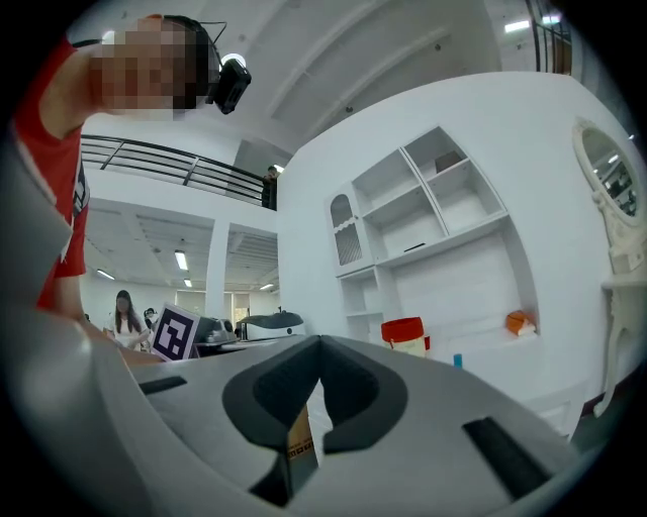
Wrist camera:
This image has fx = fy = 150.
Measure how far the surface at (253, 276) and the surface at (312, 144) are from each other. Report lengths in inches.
Approximately 160.0 inches.
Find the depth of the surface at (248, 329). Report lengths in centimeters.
It's 113.0 centimeters away.
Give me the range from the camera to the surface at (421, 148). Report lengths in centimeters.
71.6 centimeters, roughly.
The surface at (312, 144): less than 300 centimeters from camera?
yes
